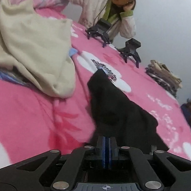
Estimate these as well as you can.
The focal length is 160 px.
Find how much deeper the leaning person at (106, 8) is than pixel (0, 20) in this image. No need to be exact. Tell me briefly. Close to 785 mm.
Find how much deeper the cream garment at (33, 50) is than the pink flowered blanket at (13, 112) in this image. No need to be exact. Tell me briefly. Close to 92 mm.
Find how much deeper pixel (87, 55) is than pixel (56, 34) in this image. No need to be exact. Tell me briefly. Close to 143 mm.
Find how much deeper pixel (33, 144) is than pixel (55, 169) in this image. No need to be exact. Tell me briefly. Close to 126 mm.
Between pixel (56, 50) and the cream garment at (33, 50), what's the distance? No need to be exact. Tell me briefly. 75 mm or so.
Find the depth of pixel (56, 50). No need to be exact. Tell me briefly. Approximately 382 mm.
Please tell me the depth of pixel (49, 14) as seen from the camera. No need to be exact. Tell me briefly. Close to 844 mm.
